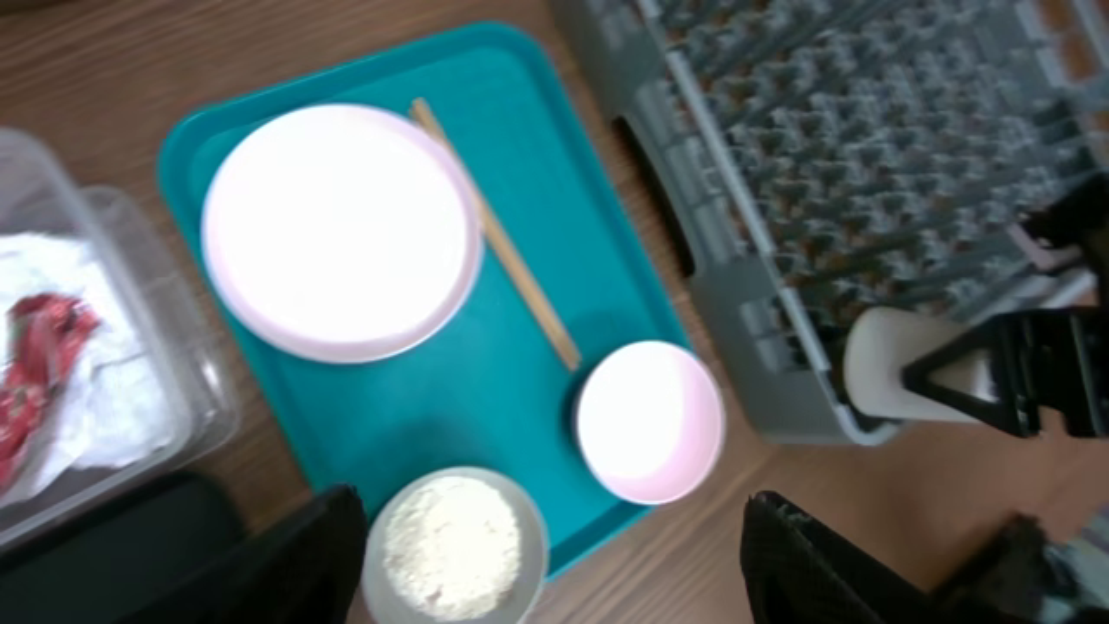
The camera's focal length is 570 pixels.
Suppose two copies of the red wrapper slid sideways at the same speed in opposite directions. Which way, right or left, is the one that exits the photo last going?
[1] left [2] right
2
Would it be wrong to say the red wrapper is in the right half of the picture?
[1] no [2] yes
2
